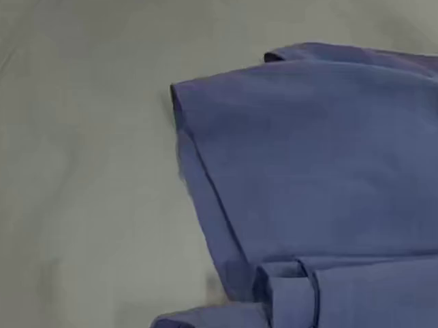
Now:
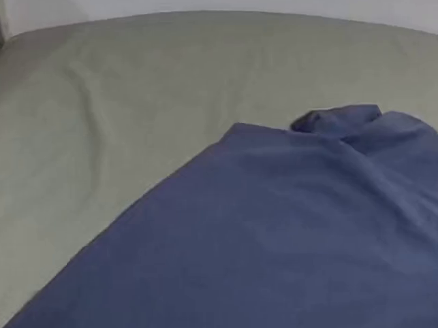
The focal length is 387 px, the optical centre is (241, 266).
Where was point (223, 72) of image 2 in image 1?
out of view
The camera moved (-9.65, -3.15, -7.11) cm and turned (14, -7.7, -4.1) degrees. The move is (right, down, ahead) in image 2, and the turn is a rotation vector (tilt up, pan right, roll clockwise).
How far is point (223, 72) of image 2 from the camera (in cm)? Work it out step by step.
Same point in image 1: out of view, so can't triangulate
Depth by eye ≈ 54.6 cm
